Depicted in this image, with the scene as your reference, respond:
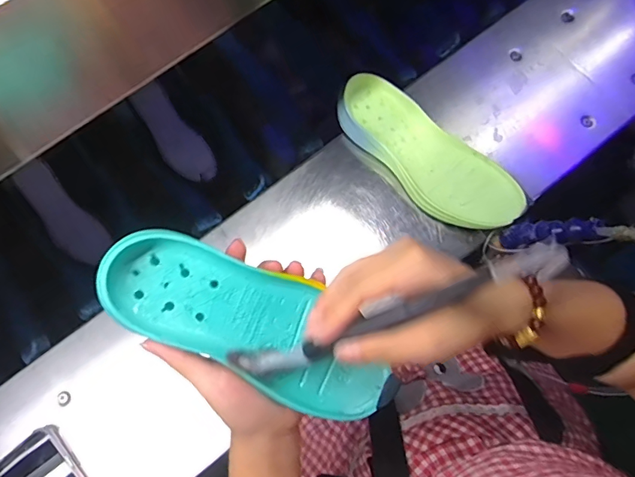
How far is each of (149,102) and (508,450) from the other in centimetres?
60.4

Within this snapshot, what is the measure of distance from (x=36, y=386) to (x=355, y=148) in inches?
20.30

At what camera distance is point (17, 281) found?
0.630 meters

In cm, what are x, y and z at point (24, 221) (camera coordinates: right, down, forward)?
(-40.1, -2.3, 61.9)

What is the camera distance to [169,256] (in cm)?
30.3

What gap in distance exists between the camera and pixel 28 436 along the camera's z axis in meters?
0.541

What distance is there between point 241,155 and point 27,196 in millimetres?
296

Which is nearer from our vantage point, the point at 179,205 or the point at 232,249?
the point at 232,249

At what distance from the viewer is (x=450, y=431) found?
417mm

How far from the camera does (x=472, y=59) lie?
674mm

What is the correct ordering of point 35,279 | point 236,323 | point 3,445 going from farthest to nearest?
point 35,279 → point 3,445 → point 236,323

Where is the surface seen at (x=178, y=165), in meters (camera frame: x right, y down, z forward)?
(-0.207, -0.109, 0.671)

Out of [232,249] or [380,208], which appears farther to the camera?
[380,208]

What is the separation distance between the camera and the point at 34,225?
0.623 m

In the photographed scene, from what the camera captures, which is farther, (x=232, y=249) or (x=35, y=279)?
(x=35, y=279)

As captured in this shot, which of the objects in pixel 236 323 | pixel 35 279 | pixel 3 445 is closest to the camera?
pixel 236 323

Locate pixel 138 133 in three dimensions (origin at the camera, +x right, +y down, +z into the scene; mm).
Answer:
(-260, -153, 657)

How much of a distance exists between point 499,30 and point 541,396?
1.767 ft

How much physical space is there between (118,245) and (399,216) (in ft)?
1.320

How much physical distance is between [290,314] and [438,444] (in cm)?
20.8

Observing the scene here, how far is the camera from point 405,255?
25.9cm

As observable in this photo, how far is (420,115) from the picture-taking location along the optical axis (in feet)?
1.990

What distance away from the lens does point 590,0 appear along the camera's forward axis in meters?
0.698
